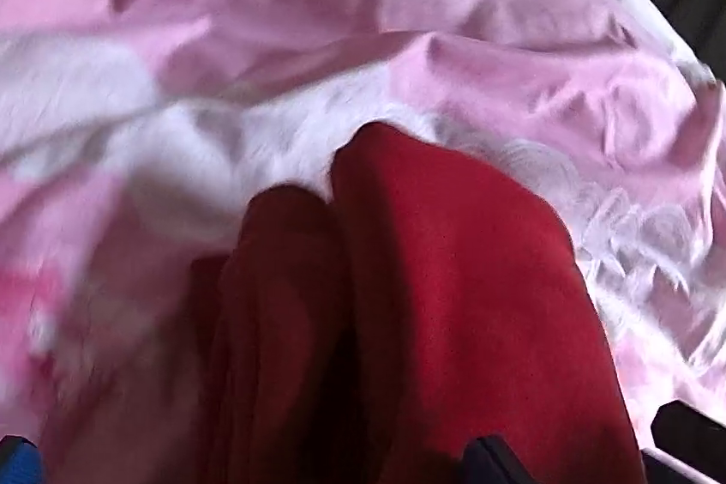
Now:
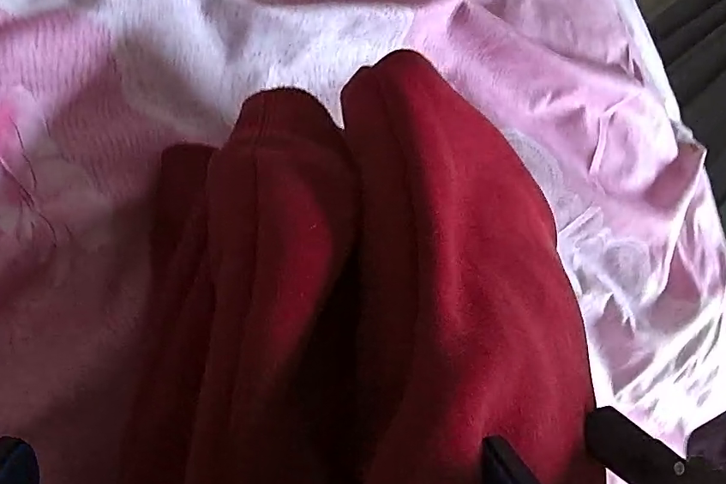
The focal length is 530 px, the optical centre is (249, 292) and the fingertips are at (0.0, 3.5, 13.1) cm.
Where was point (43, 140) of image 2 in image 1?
[85, 285]
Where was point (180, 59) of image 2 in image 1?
[188, 179]
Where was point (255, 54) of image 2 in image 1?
[256, 150]
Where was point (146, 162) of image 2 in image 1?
[177, 279]
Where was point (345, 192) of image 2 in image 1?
[334, 271]
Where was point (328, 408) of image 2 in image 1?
[334, 461]
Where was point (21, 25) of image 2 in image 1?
[46, 189]
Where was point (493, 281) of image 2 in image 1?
[480, 320]
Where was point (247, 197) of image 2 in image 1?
[248, 300]
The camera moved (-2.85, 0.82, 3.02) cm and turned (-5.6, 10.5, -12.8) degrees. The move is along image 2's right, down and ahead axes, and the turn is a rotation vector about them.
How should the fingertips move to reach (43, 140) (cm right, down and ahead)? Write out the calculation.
Same point in image 1: (85, 285)
Lens distortion: too large to triangulate
Depth ≈ 15.0 cm
Right of the camera ≈ -6.4 cm
Down from the camera ≈ -4.7 cm
Offset = (right, down, depth) - fingertips = (-6.4, -4.7, 15.0) - (0.0, 3.5, 13.1) = (-6.4, -8.2, 1.9) cm
Between the fingers? no
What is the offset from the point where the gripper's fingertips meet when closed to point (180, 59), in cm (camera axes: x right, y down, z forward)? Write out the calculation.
Same point in image 1: (188, 179)
Lens distortion: too large to triangulate
Depth ≈ 20.1 cm
Right of the camera ≈ -2.8 cm
Down from the camera ≈ -9.5 cm
Offset = (right, down, depth) - fingertips = (-2.8, -9.5, 20.1) - (0.0, 3.5, 13.1) = (-2.8, -13.0, 7.0) cm
Between the fingers? no
